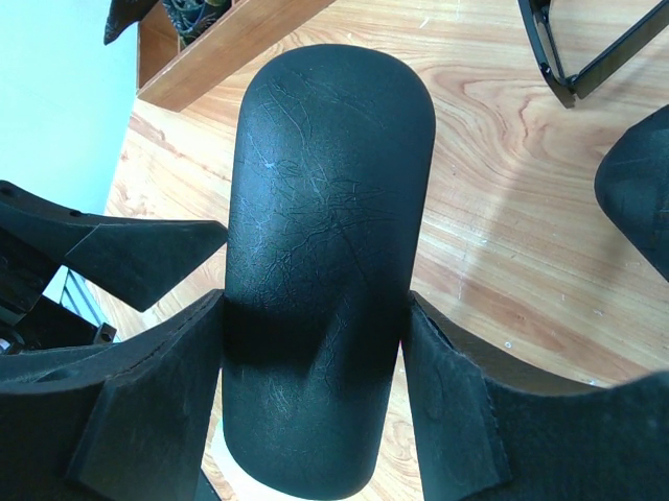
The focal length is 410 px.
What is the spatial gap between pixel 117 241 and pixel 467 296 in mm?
194

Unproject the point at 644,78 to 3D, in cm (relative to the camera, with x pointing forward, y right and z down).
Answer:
(18.4, 14.3, -7.8)

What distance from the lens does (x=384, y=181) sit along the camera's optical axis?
11.3cm

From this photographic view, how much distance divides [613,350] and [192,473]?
181mm

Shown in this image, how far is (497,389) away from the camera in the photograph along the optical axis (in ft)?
0.207

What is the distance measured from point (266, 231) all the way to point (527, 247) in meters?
0.152

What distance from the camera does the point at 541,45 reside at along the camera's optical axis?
0.172 m

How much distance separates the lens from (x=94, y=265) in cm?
22.0

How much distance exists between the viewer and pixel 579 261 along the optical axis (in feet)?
0.637

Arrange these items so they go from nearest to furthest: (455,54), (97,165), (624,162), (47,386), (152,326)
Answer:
(47,386)
(624,162)
(455,54)
(152,326)
(97,165)

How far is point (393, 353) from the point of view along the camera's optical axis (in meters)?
0.131

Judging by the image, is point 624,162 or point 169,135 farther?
point 169,135

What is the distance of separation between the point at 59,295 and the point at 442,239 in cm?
66.0

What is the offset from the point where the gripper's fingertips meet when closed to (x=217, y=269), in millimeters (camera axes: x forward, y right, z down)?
(238, -101, 2)

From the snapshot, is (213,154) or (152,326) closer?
(213,154)

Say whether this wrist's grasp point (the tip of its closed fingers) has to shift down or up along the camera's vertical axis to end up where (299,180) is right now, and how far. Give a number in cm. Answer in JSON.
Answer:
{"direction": "up", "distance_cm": 3.8}

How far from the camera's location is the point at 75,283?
626mm

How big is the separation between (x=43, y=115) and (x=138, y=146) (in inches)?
5.31

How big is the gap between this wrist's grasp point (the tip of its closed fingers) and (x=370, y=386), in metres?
0.038

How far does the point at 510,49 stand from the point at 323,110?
171 mm

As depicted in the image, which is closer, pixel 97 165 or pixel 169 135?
pixel 169 135

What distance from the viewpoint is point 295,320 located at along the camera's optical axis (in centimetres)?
12.0

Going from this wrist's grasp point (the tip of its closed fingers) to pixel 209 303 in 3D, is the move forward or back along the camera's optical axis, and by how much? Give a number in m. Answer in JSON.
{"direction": "back", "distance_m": 0.021}

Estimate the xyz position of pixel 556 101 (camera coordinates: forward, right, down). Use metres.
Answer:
(0.208, 0.116, -0.075)

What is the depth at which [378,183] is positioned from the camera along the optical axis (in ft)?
0.369

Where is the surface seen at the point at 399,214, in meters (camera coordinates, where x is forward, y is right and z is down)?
(0.117, 0.020, -0.010)

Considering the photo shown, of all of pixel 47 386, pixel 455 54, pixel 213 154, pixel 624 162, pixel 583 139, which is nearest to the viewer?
pixel 47 386
